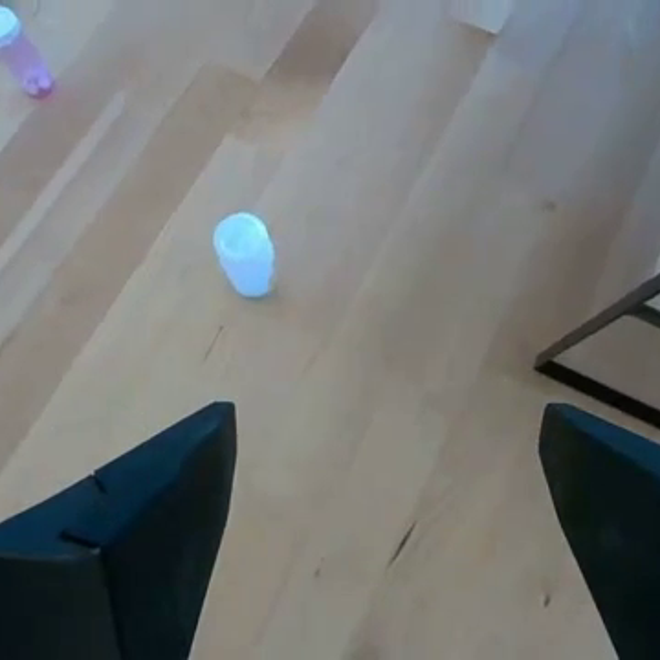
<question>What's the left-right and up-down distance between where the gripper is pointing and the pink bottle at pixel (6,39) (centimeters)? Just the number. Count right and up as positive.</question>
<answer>[-23.0, 10.8]</answer>
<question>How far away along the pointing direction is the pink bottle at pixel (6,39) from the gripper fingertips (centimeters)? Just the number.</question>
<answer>34.1</answer>
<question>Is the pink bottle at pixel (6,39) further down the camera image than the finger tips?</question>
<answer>no</answer>
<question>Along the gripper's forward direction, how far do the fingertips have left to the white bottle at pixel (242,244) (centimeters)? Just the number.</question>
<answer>24.6</answer>
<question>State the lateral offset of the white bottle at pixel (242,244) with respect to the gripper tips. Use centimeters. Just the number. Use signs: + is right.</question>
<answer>-6.3</answer>
